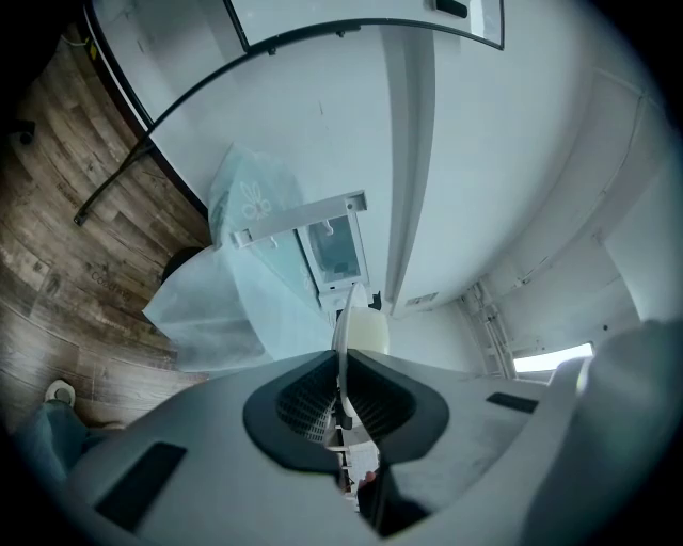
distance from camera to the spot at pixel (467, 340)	2507 millimeters
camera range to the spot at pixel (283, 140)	622 millimeters
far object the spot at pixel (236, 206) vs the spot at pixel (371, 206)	The spot at pixel (371, 206)
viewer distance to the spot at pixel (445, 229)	1155 millimeters
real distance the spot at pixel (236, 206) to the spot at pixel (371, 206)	960 millimeters
